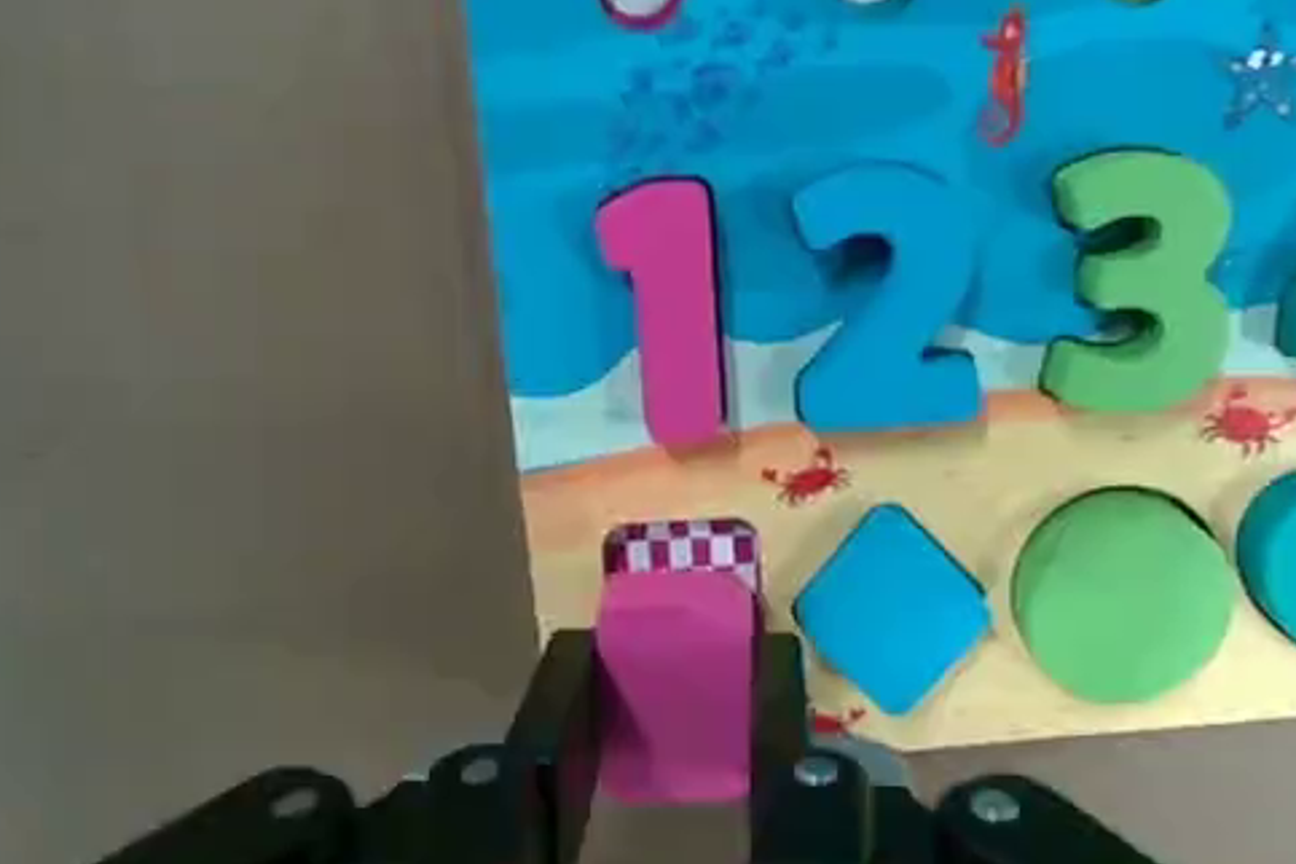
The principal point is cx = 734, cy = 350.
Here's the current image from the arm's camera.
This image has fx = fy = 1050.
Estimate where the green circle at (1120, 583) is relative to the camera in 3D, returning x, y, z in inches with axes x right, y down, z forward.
[2.4, 1.5, 6.6]
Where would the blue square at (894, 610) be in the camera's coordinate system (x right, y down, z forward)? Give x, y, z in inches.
[1.0, 1.6, 6.5]
